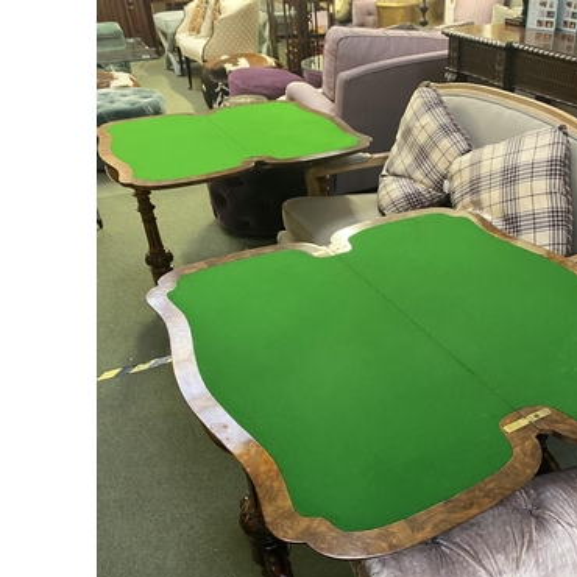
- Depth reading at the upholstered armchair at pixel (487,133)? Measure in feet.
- It's about 11.0 ft away.
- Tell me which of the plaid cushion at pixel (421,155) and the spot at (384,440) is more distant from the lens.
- The plaid cushion at pixel (421,155) is more distant.
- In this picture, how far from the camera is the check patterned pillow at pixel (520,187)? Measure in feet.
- Roughly 10.0 ft from the viewpoint.
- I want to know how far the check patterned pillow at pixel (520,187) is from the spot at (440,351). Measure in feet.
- Somewhere around 3.2 ft.
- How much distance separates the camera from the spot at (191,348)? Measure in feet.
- About 7.6 ft.
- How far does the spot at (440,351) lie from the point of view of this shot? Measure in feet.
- 7.6 ft from the camera.
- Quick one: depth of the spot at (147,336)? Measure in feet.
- Estimated at 12.4 ft.
